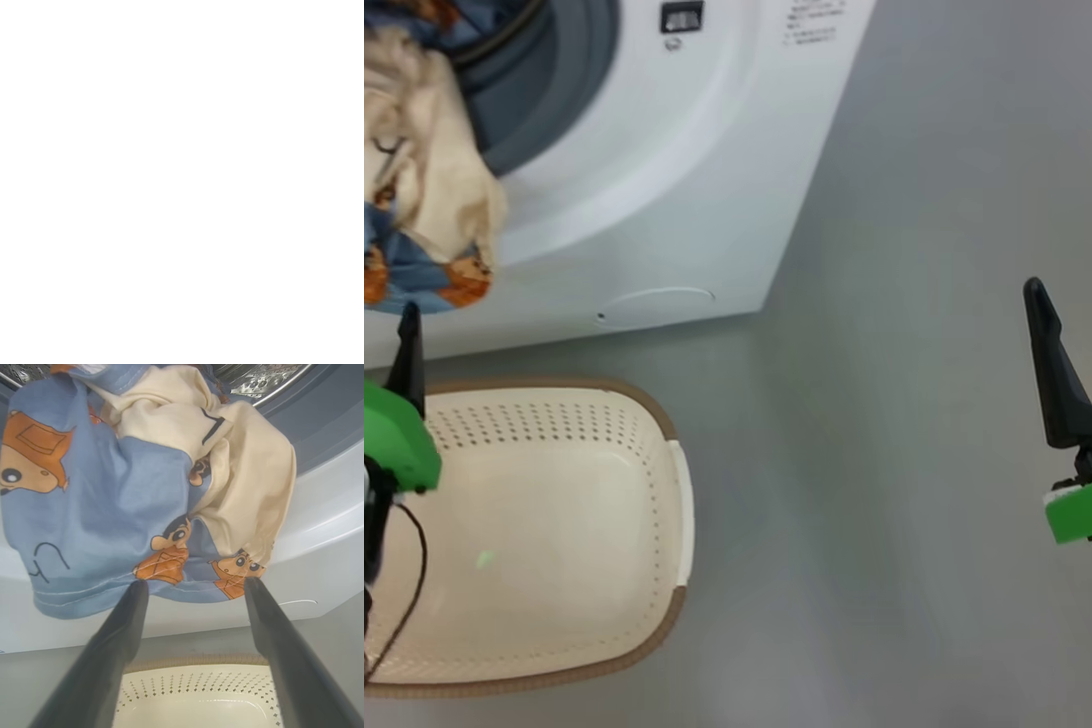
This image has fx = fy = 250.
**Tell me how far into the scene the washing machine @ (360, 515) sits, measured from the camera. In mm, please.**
195

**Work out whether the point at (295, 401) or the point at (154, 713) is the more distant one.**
point at (154, 713)

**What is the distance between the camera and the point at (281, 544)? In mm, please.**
229

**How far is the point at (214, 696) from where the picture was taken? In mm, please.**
367

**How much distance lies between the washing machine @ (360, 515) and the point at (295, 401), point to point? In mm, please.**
108

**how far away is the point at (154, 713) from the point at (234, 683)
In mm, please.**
127

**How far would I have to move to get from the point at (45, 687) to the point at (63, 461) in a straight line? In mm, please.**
381

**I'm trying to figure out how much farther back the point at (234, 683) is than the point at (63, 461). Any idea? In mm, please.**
225

